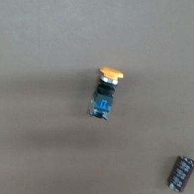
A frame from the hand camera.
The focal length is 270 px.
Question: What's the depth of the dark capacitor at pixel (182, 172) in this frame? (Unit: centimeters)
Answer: That's 48.6 cm.

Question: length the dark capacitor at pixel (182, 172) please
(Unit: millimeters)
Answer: Looks like 65 mm.

